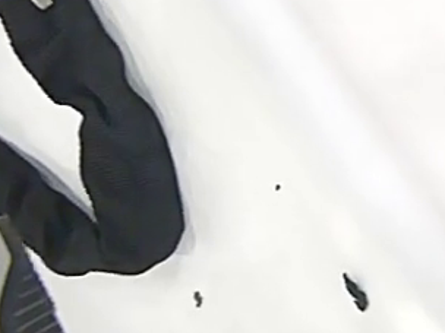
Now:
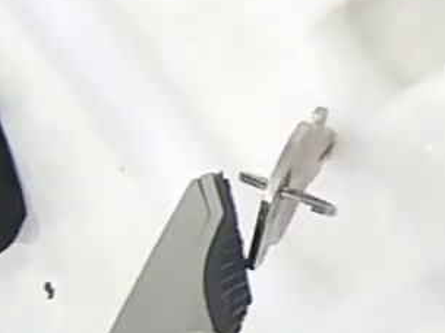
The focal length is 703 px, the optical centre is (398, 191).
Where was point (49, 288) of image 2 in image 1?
[197, 296]
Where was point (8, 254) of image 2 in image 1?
[168, 263]
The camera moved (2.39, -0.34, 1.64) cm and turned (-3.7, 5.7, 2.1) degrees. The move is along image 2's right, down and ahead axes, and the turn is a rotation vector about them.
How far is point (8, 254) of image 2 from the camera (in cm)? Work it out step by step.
In image 1: (168, 263)
Lens distortion: small
Corrected for the turn = (168, 263) rotated by (3.7, -5.7, -2.1) degrees = (91, 229)
Parallax in x = 91 - 8 = 83 px
Pixels from centre = 91 - 398 = -307 px
Depth = (focal length × move right - pixels from centre × move ahead) / parallax = (703 × 2.39 - (-307) × 1.64) / 83 = (1680.17 - (-503.48)) / 83 = 2183.65 / 83 = 26.3 cm
